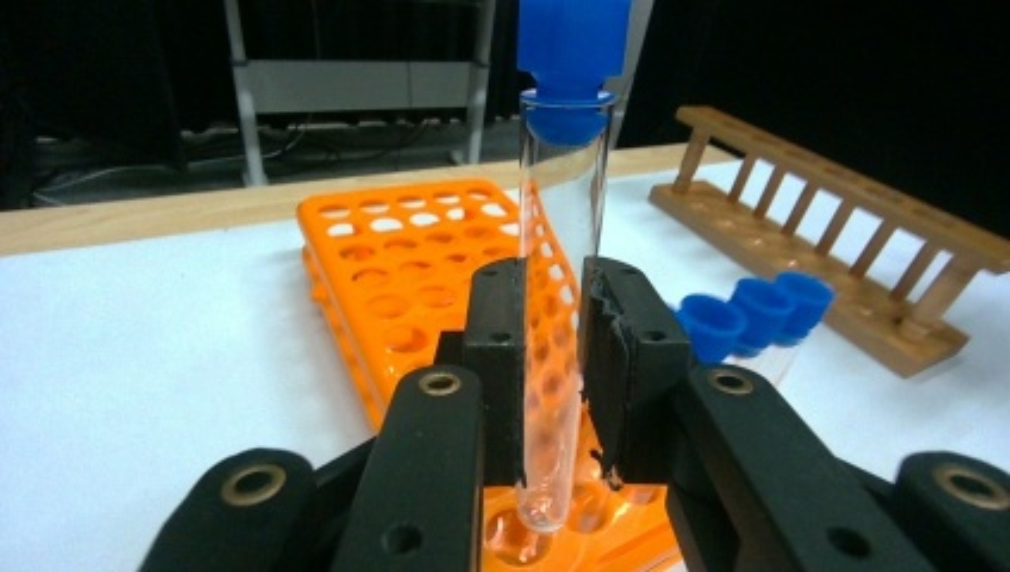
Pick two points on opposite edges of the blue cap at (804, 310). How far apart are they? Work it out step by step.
Real size ≈ 1.8 cm
Opposite edges: (803, 274), (805, 333)
Apparent size = √((805 - 803)² + (333 - 274)²) = 59 px
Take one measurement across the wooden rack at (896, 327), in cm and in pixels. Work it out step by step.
Real size ≈ 21.2 cm
Opposite edges: (678, 180), (948, 304)
Apparent size = √((948 - 678)² + (304 - 180)²) = 297 px
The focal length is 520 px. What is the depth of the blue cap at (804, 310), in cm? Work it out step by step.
Distance from the camera = focal length · real size / apparent size = 520 · 1.8 / 59 = 15.9 cm
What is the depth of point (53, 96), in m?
1.461
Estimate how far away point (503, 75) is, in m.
2.339
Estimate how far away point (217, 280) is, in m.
0.297
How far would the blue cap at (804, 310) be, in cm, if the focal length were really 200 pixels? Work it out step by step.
Distance from the camera = focal length · real size / apparent size = 200 · 1.8 / 59 = 6.1 cm
